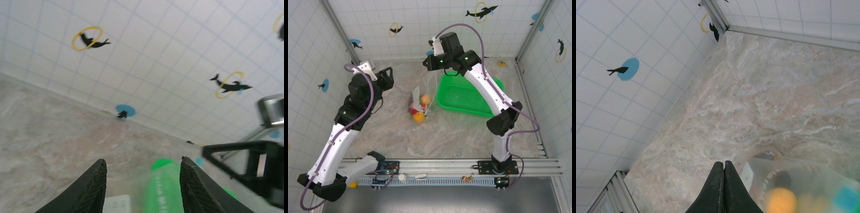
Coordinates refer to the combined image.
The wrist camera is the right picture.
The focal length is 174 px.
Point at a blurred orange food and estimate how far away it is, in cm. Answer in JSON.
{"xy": [781, 200], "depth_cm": 29.1}
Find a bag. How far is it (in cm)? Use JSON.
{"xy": [806, 178], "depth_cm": 34.4}
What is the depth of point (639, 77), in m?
0.60
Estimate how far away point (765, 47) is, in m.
0.56
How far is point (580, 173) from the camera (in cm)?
58.3
